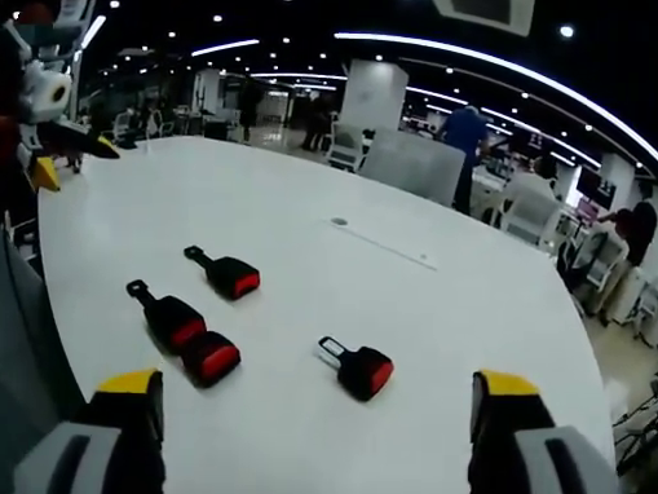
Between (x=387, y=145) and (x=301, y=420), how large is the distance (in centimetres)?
126.1

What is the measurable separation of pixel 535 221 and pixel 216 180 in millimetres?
2536

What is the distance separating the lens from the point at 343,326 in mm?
347

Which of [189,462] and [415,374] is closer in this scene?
[189,462]

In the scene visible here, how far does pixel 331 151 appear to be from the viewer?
3214 mm

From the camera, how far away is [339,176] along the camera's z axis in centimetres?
114.4

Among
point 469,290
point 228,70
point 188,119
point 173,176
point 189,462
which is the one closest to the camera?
point 189,462

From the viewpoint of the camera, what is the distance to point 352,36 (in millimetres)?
4247

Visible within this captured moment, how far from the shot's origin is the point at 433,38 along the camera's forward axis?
11.819 ft

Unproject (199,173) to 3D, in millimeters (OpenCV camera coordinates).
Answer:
(-446, -259, 852)

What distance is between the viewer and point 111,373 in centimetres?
19.2

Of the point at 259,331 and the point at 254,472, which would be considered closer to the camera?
the point at 254,472

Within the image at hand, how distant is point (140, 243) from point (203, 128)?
18.563 feet

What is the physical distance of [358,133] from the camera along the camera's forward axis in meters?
3.114

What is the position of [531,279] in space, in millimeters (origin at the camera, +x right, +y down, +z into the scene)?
(590, 89, 624)

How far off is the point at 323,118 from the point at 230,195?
5.503 meters

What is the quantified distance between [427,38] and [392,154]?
4.420 metres

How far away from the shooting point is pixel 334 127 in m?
3.228

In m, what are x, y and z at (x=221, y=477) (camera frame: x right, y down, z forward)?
(-0.082, 0.186, 0.147)

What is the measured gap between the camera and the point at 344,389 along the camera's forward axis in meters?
0.258

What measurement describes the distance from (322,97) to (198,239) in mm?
6139

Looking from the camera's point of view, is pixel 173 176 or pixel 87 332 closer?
pixel 87 332

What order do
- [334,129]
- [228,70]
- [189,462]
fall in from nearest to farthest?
[189,462] → [334,129] → [228,70]
